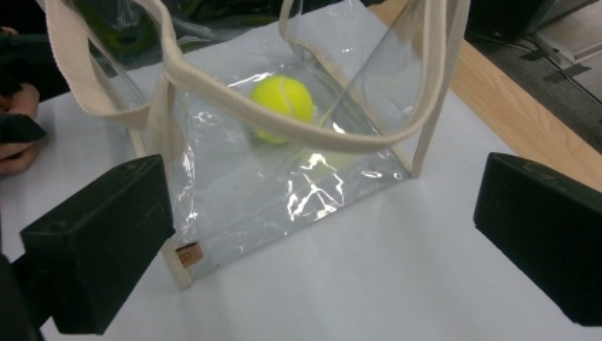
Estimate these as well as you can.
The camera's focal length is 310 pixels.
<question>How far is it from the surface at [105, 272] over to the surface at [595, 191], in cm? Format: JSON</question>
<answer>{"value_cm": 10.6}</answer>
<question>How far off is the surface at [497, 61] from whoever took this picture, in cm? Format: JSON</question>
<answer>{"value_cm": 130.4}</answer>
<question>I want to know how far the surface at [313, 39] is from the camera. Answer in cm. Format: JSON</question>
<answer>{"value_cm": 41.9}</answer>
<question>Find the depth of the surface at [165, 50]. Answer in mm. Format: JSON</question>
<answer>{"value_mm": 123}</answer>
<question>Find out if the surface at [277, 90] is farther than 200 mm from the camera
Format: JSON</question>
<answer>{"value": true}</answer>
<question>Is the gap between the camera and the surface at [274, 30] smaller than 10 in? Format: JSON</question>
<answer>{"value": false}</answer>
